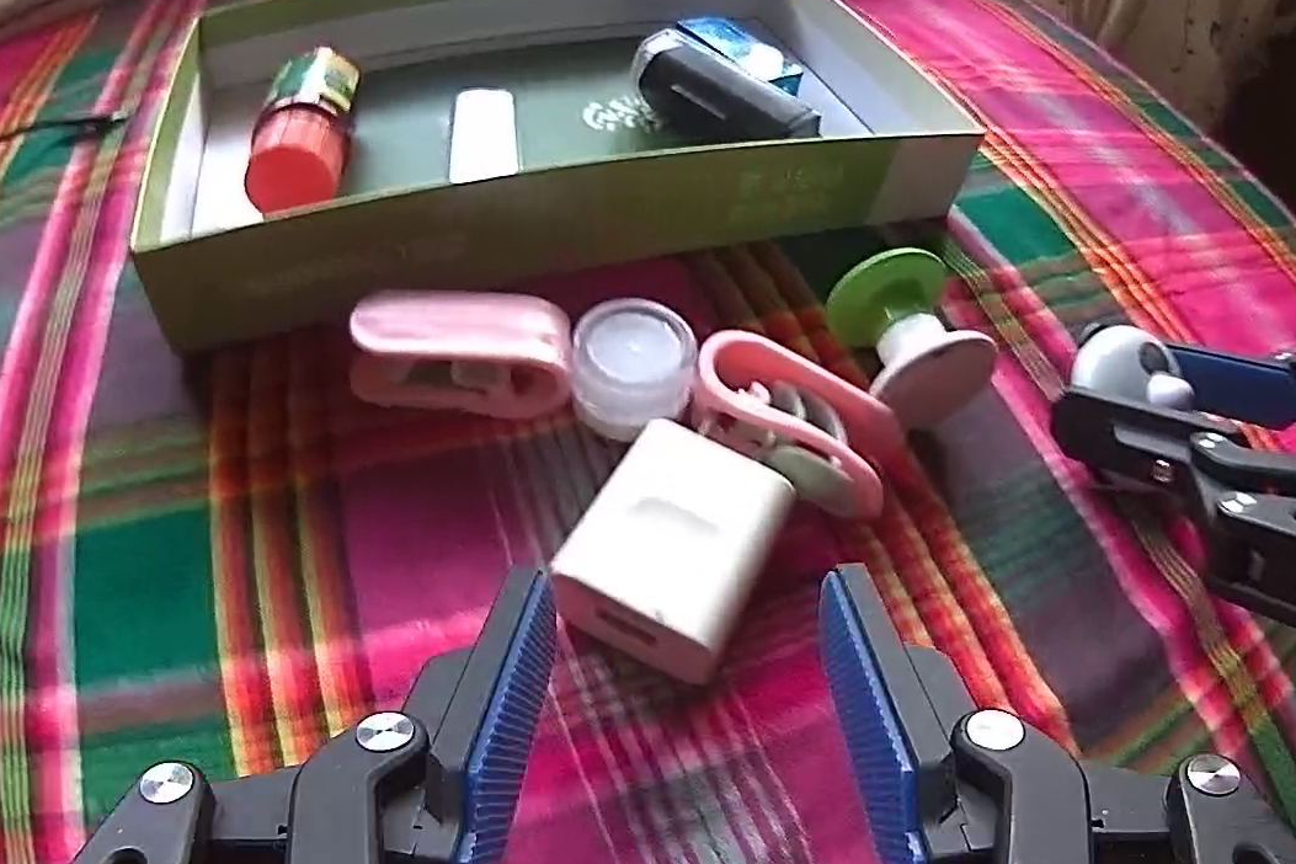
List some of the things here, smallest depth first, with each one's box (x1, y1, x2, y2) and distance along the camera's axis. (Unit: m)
- white power adapter: [550, 420, 795, 684]; 0.127 m
- pink plastic clip: [350, 290, 571, 421]; 0.150 m
- pink plastic clip: [692, 330, 906, 519]; 0.159 m
- small clear round container: [571, 299, 698, 443]; 0.159 m
- green and pink suction holder: [826, 249, 997, 430]; 0.178 m
- white rectangular plastic piece: [448, 89, 519, 185]; 0.212 m
- blue small box: [677, 16, 804, 96]; 0.256 m

